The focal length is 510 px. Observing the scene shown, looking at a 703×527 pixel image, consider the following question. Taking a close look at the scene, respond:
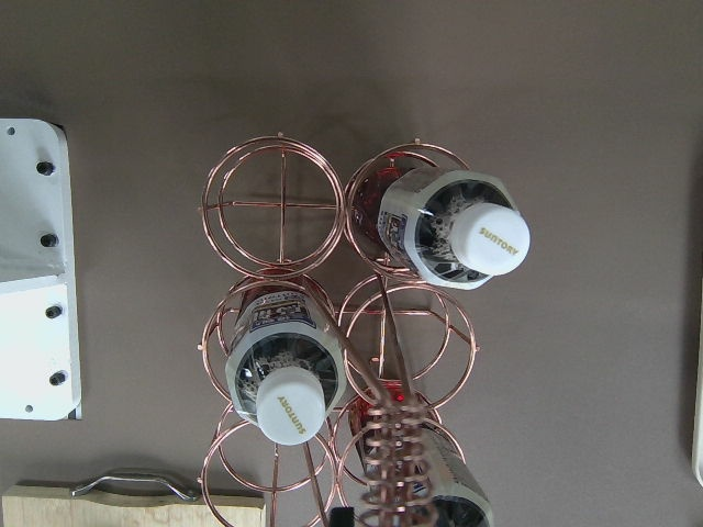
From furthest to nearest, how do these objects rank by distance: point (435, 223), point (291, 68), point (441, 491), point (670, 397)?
point (670, 397) → point (291, 68) → point (441, 491) → point (435, 223)

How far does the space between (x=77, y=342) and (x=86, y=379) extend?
0.036m

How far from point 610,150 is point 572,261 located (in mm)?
96

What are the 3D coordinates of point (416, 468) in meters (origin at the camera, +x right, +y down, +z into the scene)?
(0.034, 0.105, 0.267)

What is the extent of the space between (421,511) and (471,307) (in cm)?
22.4

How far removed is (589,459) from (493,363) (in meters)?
0.125

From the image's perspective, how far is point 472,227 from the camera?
0.708 feet

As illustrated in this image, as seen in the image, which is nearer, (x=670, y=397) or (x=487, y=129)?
(x=487, y=129)

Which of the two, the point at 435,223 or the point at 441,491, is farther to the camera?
the point at 441,491

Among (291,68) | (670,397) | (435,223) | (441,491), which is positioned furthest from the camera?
(670,397)

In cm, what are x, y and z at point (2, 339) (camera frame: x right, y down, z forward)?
(-30.1, 6.3, 43.9)

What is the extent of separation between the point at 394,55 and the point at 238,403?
0.991 feet

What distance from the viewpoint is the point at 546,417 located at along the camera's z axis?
45.3 cm

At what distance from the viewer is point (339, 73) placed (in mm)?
417

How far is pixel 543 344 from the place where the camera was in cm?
44.4

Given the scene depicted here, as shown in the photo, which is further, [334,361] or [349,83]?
[349,83]

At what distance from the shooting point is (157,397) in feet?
1.505

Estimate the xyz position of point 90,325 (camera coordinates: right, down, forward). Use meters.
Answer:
(-0.231, 0.052, 0.451)

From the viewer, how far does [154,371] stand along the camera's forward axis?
1.494 ft

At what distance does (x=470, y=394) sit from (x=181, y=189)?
0.307 m

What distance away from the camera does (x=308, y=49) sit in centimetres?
41.5

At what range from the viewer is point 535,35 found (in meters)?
0.409

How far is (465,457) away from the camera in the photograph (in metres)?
0.460
